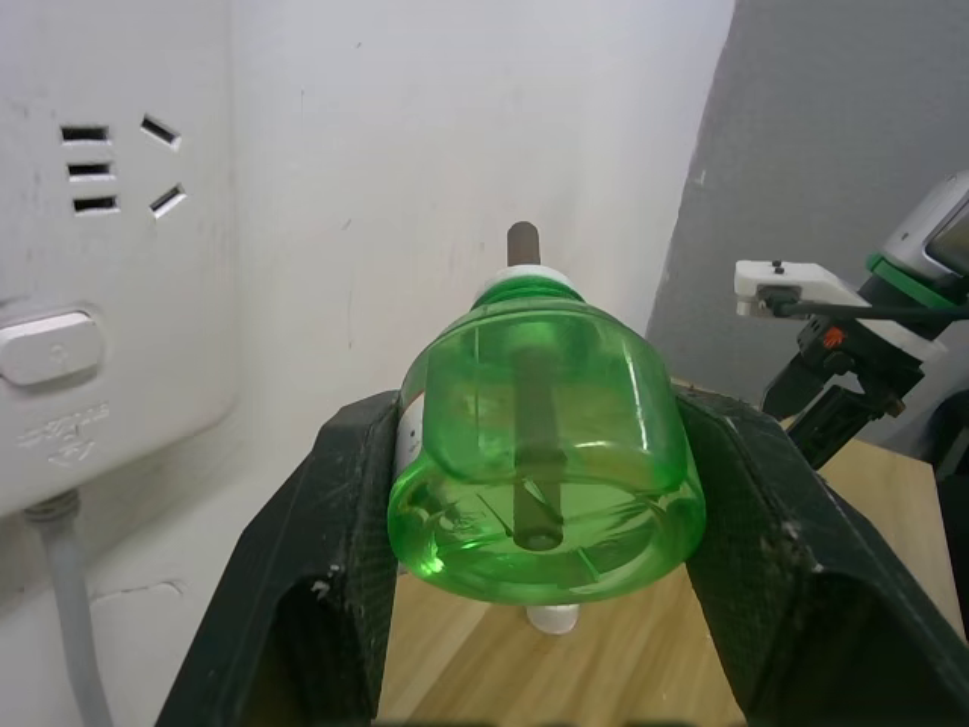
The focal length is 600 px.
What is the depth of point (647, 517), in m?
0.075
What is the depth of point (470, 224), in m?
0.324
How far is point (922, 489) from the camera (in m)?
0.366
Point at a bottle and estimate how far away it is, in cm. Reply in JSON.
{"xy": [573, 470], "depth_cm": 6.9}
